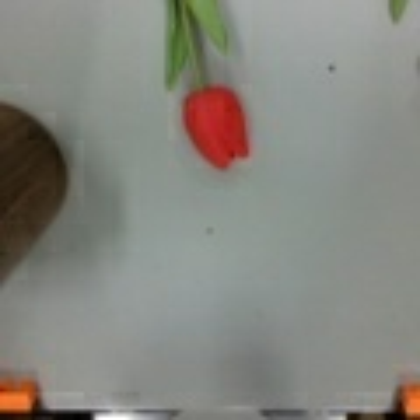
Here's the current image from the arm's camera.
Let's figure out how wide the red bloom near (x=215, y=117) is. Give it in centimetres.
Close to 3.1 centimetres.
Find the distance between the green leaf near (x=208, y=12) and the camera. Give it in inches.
Estimated at 10.3 inches.
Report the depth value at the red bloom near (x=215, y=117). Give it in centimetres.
Close to 28.5 centimetres.
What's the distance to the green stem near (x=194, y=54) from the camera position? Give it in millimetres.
It's roughly 284 millimetres from the lens.
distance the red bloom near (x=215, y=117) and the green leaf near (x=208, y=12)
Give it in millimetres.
About 52 millimetres.
